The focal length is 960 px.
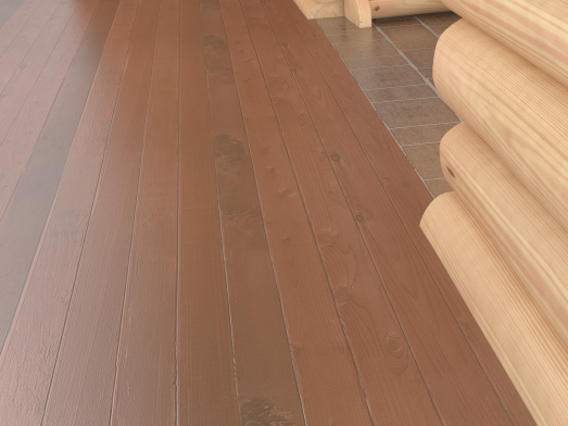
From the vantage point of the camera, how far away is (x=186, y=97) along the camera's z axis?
6153 mm

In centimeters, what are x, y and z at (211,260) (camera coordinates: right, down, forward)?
(-29, 19, 388)

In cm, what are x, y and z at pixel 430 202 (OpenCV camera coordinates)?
(65, -5, 425)

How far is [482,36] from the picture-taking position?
339 cm

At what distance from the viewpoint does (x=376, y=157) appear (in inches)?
191

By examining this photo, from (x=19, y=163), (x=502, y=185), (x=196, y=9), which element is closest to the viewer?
(x=502, y=185)

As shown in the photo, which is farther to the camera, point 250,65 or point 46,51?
point 46,51

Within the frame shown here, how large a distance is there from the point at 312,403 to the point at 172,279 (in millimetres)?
1045

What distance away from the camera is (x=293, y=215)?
424cm

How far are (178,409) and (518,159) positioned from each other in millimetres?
1253

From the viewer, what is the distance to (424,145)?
4.98m

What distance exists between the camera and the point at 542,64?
8.71 feet

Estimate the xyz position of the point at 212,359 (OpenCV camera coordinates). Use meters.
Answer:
(-0.23, 0.48, 3.18)

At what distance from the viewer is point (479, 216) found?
11.2 feet

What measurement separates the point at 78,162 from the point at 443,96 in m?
2.21

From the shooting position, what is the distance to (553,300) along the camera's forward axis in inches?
107

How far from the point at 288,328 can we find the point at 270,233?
0.83 m

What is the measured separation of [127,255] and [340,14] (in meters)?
4.74

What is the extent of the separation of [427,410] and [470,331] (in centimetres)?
48

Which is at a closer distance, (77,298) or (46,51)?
(77,298)

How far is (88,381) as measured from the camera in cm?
311

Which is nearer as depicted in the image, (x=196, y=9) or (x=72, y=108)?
(x=72, y=108)

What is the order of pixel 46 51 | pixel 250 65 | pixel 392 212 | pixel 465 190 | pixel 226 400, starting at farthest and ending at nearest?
pixel 46 51
pixel 250 65
pixel 392 212
pixel 465 190
pixel 226 400
